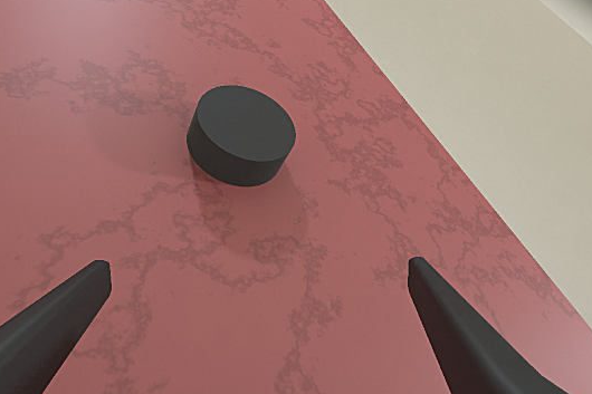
Question for the scene: gripper goes 60 mm ahead in its facing direction — is the cap at column 240, row 135 still beyond it?
yes
How far is the spot at pixel column 294, row 57 from the end effector fingertips? Tell me briefly.
My estimate: 245 mm.
Which of the spot at pixel column 340, row 318 and the spot at pixel column 496, row 301 is closer to the fingertips of the robot arm? Answer in a sentence.
Go with the spot at pixel column 340, row 318.
What lateral correction lines the TCP up with the cap at column 240, row 135? Tell me briefly.
About 19 mm left, I think.
wrist view, fingers at the cap at column 240, row 135, up or down? Tell me briefly.
Looks like up.
